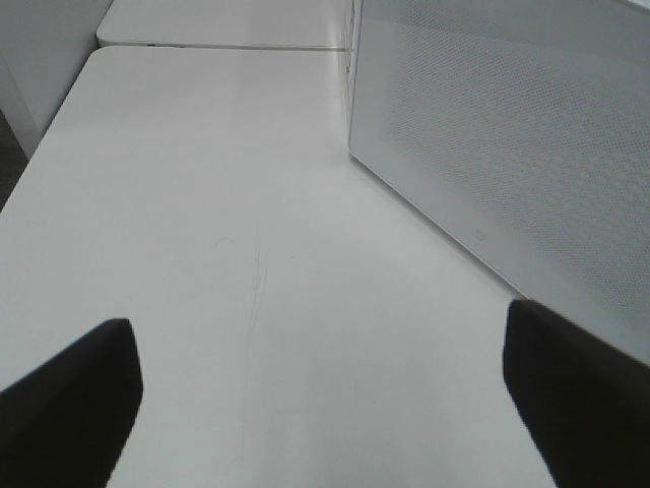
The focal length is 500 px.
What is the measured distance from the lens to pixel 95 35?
0.712 meters

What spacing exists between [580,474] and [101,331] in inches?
3.88

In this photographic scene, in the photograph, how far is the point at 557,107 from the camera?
0.321m

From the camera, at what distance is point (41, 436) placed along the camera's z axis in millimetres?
82

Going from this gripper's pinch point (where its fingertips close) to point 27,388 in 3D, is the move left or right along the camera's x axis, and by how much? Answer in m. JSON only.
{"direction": "left", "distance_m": 0.051}

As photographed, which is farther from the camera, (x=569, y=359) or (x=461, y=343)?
(x=461, y=343)

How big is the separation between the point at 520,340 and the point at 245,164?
45.3cm

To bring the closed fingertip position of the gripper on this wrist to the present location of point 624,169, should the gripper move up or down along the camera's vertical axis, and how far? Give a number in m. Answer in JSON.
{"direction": "up", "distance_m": 0.063}

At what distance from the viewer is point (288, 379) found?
1.233 ft

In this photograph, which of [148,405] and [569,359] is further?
[148,405]

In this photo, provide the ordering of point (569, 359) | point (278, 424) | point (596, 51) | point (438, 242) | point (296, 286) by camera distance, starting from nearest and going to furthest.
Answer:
1. point (569, 359)
2. point (596, 51)
3. point (278, 424)
4. point (296, 286)
5. point (438, 242)

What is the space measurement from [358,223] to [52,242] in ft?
0.924

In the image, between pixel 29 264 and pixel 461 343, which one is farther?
pixel 29 264

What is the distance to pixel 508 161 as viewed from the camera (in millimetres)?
372

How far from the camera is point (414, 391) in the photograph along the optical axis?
0.372 m

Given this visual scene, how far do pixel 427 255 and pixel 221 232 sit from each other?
0.192 metres

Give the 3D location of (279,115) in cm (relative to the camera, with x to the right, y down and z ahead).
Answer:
(-5.2, -12.7, 59.9)

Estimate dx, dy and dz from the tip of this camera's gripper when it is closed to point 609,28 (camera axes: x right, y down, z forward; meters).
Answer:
(0.156, -0.136, 0.154)

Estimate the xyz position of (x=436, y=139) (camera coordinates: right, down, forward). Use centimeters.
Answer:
(9.6, -7.0, 42.6)

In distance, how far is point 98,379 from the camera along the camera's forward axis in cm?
10.0

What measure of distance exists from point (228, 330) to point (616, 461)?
34.8cm

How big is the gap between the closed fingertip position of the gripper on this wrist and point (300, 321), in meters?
0.294

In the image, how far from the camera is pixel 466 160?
40.6cm

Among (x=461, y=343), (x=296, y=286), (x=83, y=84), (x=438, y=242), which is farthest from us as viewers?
(x=83, y=84)

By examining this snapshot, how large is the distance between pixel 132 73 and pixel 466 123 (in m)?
0.457

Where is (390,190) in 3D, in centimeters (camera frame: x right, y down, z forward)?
(7.0, -3.2, 51.8)

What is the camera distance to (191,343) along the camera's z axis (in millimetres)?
395
